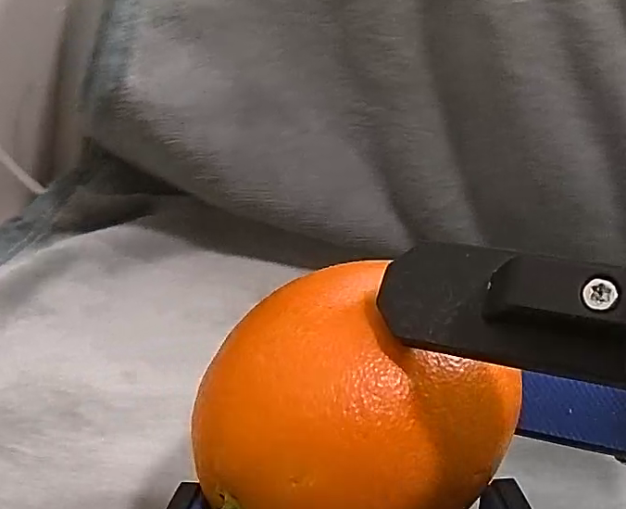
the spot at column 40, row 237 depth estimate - 22 cm
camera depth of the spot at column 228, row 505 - 10 cm
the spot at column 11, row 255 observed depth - 21 cm
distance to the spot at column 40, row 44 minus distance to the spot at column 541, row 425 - 9 cm
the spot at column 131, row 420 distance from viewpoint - 18 cm
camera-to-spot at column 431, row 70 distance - 22 cm
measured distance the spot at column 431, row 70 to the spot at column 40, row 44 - 17 cm
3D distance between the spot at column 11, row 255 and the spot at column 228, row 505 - 16 cm
